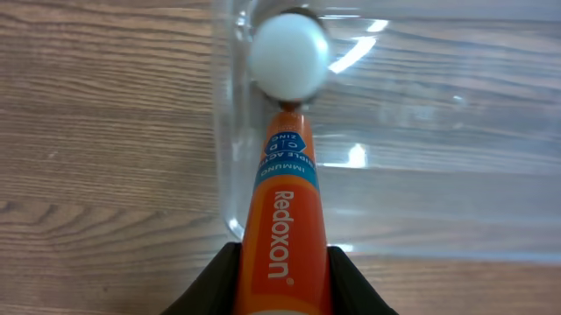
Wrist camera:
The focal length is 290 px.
For this image, determine the depth of pixel x=274, y=156. In cm, please. About 11.9 cm.
Check if pixel x=400, y=238 is closer to camera than the orange Redoxon tube located at x=285, y=228. (yes/no) no
Pixel x=80, y=261 or pixel x=519, y=23: which one is nearer the camera? Pixel x=519, y=23 is closer.
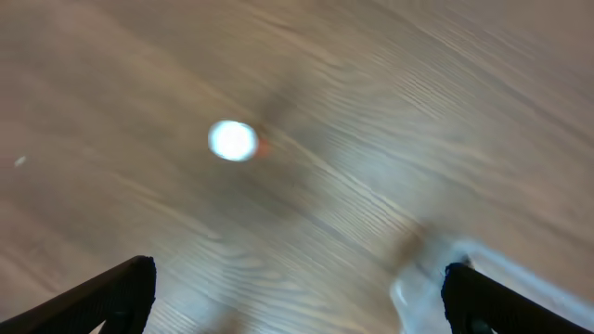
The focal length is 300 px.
For this image, determine the depth of pixel x=94, y=73. In cm, please. About 39.8 cm.
Check if pixel x=170, y=118 is closer to camera than the cap located at x=232, y=140. (yes/no) no
